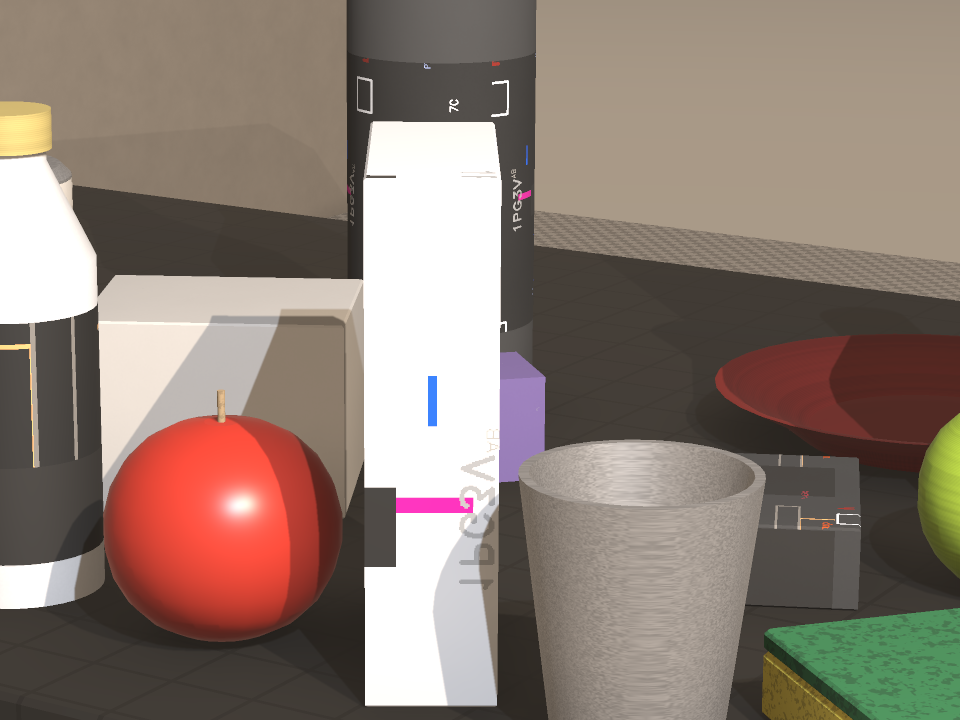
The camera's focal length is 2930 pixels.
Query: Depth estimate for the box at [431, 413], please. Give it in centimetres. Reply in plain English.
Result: Estimated at 85.8 cm.
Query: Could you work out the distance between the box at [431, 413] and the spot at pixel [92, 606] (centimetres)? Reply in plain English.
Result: Roughly 17.2 cm.
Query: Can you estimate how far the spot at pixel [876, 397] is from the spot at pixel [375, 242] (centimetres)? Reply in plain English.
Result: I'd say 42.6 cm.
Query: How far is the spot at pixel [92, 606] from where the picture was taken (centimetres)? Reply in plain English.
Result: About 96.9 cm from the camera.
